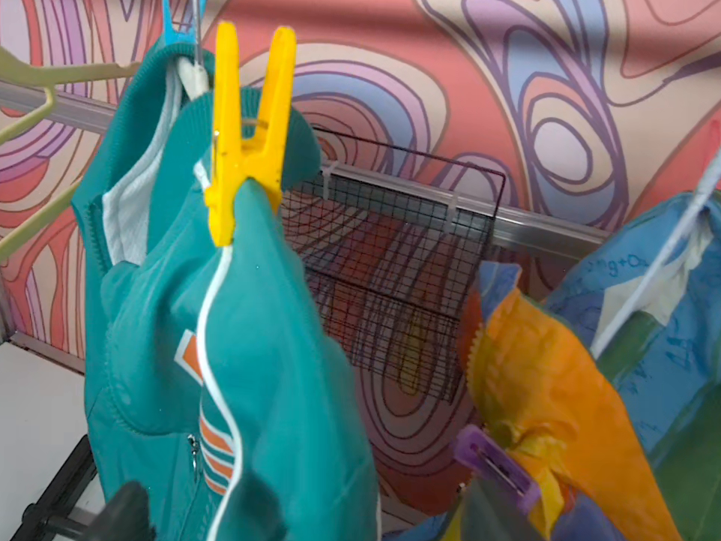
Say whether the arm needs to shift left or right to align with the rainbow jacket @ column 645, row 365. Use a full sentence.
The rainbow jacket @ column 645, row 365 is positioned to the gripper's right.

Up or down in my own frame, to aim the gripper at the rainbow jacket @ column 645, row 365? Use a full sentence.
To aim directly at the rainbow jacket @ column 645, row 365, the end effector must shift, in its own frame, down.

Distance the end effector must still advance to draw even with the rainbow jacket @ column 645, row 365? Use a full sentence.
The remaining forward travel before the fingers are even with the rainbow jacket @ column 645, row 365 is 14.1cm.

